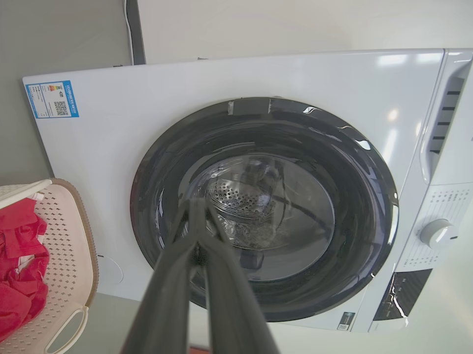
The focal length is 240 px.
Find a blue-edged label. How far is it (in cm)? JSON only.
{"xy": [50, 95], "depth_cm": 44.1}
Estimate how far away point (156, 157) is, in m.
0.429
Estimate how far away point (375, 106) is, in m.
0.351
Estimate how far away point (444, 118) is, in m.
0.338
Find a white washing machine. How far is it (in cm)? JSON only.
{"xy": [330, 144], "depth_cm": 37.0}
